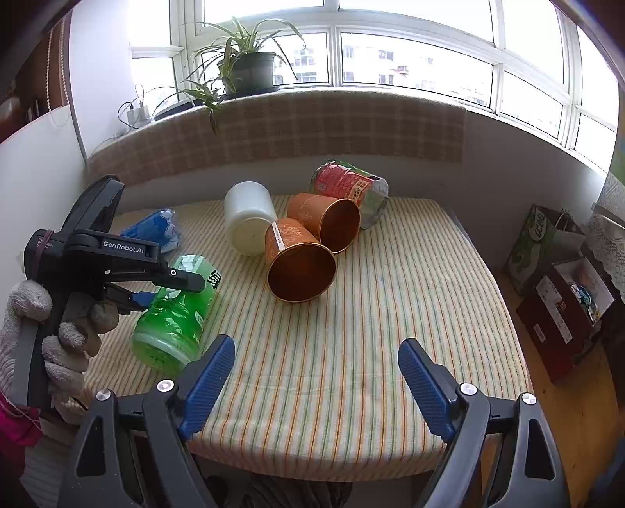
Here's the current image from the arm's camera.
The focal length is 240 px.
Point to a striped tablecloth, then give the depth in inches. (371,332), 9 inches
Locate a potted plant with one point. (246,70)
